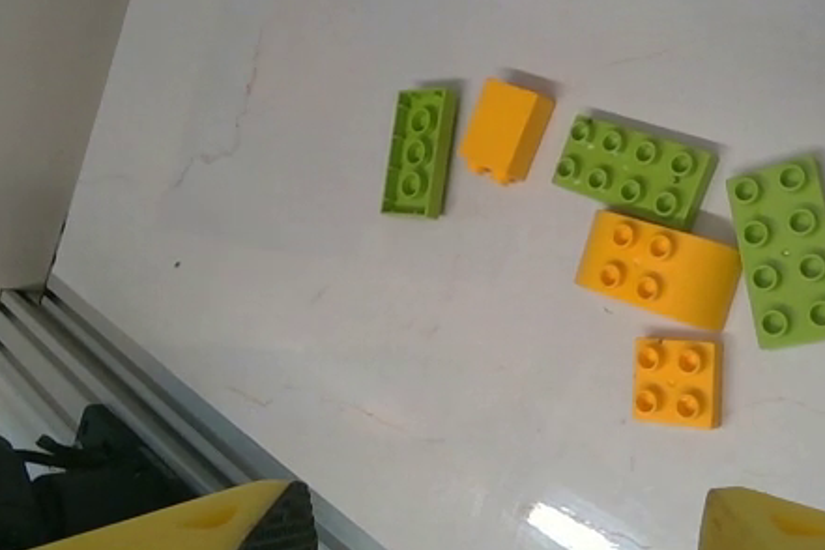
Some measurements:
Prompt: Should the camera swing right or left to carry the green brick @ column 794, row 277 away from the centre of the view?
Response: left

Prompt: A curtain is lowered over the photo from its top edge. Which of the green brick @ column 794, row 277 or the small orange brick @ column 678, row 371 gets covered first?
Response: the green brick

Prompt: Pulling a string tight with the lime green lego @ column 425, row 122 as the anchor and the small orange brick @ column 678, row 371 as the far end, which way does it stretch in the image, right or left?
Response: right

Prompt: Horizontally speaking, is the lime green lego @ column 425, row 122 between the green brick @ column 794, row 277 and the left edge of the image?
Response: yes

